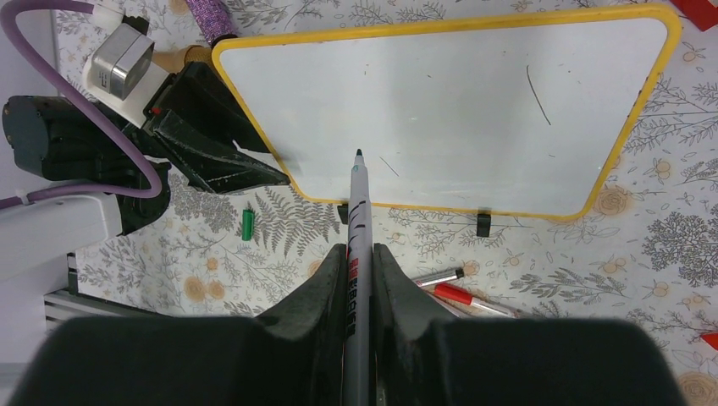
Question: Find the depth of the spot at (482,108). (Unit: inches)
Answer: 10.3 inches

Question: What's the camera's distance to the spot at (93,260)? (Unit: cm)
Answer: 61.2 centimeters

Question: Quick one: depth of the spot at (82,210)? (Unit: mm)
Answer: 329 millimeters

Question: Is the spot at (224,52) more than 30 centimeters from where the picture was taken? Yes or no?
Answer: no

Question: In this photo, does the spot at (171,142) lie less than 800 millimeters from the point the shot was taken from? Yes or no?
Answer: yes

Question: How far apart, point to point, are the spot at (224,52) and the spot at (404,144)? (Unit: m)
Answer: 0.148 meters

